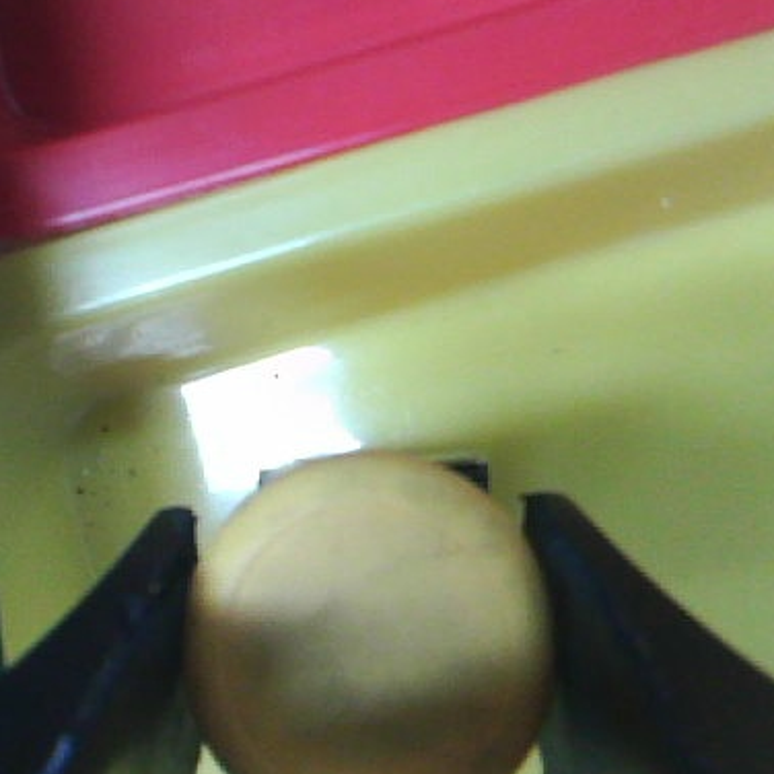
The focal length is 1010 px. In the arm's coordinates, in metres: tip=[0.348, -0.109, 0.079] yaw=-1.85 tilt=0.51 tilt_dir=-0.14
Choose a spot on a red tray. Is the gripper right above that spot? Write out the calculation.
Red tray: at (138, 21)
Where the gripper would land: (379, 584)
Gap right in the image ≈ -0.048 m
Gap up in the image ≈ 0.098 m
Image right, in the arm's axes = (cos(yaw), sin(yaw)) = (cos(-1.85), sin(-1.85)) = (-0.276, -0.961)
Image up, in the arm's axes = (-sin(yaw), cos(yaw)) = (0.961, -0.276)
Move = gap right × image right + gap up × image up = -0.048 × (-0.276, -0.961) + 0.098 × (0.961, -0.276) = (0.107, 0.019) m
Target = tip + move = (0.348, -0.109) + (0.107, 0.019) = (0.455, -0.090) m
Distance to move = √(0.107² + 0.019²) = 0.109 m
Lined up (within 0.02 m)? 0.109 ≥ 0.02, so no
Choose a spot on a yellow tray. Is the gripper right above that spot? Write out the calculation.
Yellow tray: at (700, 289)
Where the gripper would land: (379, 584)
Gap right in the image ≈ 0.054 m
Gap up in the image ≈ 0.044 m
Image right, in the arm's axes = (cos(yaw), sin(yaw)) = (cos(-1.85), sin(-1.85)) = (-0.276, -0.961)
Image up, in the arm's axes = (-sin(yaw), cos(yaw)) = (0.961, -0.276)
Move = gap right × image right + gap up × image up = 0.054 × (-0.276, -0.961) + 0.044 × (0.961, -0.276) = (0.027, -0.064) m
Target = tip + move = (0.348, -0.109) + (0.027, -0.064) = (0.375, -0.173) m
Distance to move = √(0.027² + (-0.064)²) = 0.069 m
Lined up (within 0.02 m)? 0.069 ≥ 0.02, so no
